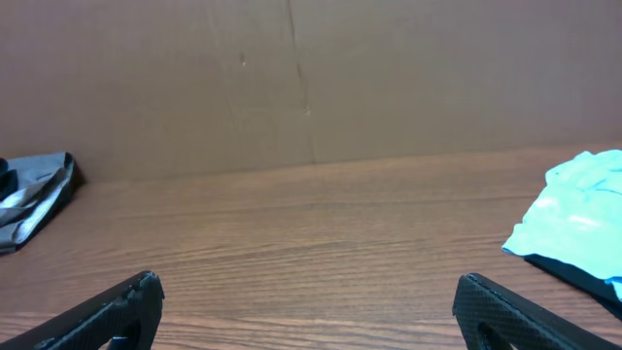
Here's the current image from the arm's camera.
Relative to the camera, the cloth @ [569, 231] sits at a depth of 13 in.
The dark fabric @ [565, 271] sits 13 in from the gripper's fingertips.
